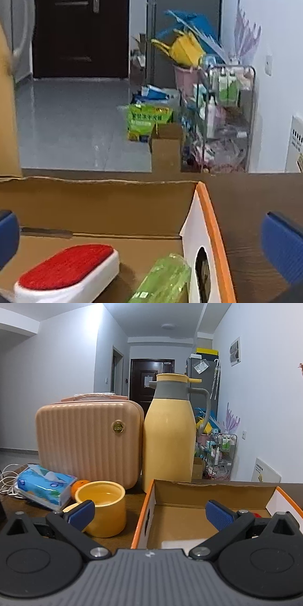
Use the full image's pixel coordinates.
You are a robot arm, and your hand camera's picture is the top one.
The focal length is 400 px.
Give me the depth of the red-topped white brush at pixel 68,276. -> about 0.27 m
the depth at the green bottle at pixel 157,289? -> about 0.31 m
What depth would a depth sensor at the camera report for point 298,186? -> about 0.55 m
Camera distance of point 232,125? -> about 2.08 m
